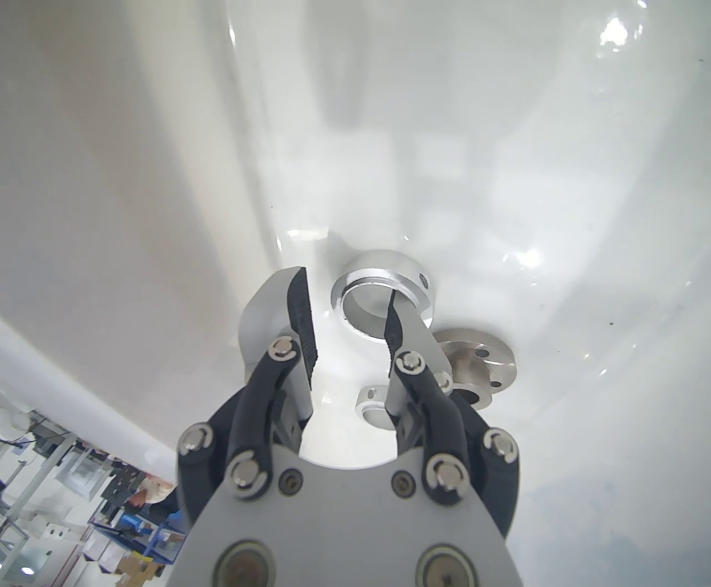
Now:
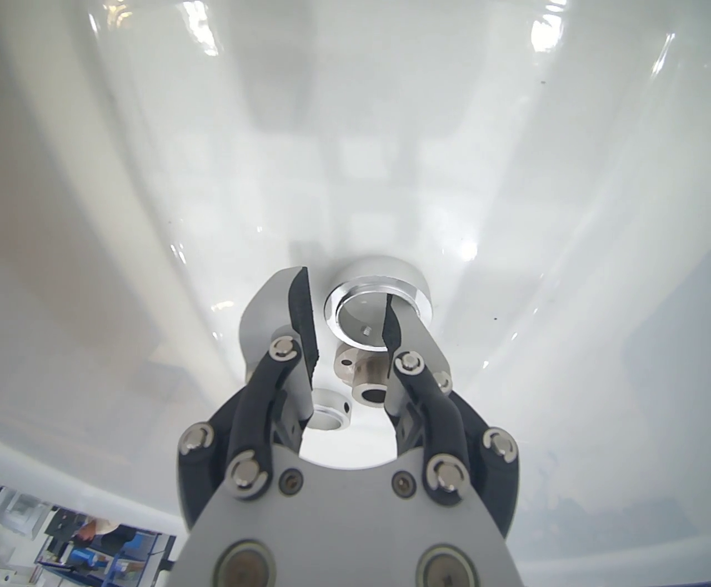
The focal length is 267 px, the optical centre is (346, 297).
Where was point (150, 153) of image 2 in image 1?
[262, 136]
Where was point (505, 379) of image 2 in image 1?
[605, 394]
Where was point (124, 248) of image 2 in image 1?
[222, 232]
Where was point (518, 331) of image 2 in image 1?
[633, 339]
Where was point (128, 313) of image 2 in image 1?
[217, 295]
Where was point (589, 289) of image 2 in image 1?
out of view
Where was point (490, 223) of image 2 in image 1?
[624, 211]
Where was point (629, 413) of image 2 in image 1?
out of view
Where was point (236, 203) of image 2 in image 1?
[339, 187]
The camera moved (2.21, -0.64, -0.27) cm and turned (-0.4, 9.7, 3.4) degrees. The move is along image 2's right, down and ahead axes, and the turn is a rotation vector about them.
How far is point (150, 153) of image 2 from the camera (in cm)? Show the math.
In image 1: (262, 136)
Lens distortion: too large to triangulate
Estimated depth: about 9.8 cm
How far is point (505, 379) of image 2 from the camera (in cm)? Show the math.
In image 1: (605, 394)
Lens distortion: too large to triangulate
Estimated depth: about 16.7 cm
